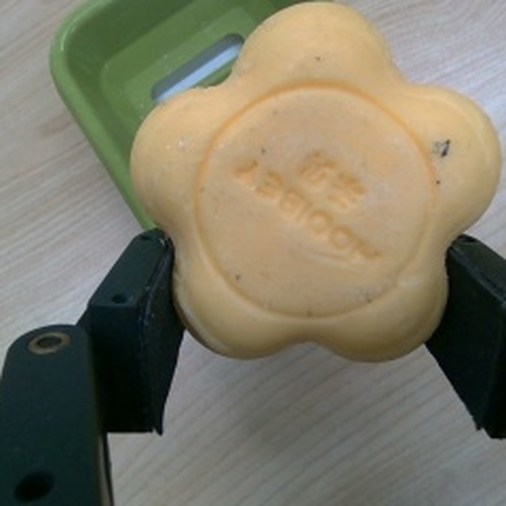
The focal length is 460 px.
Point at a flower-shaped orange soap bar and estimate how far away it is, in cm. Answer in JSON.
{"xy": [315, 167], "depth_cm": 6.4}
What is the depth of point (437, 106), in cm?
6.6
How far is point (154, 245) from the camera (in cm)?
8.3
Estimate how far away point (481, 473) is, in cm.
15.5
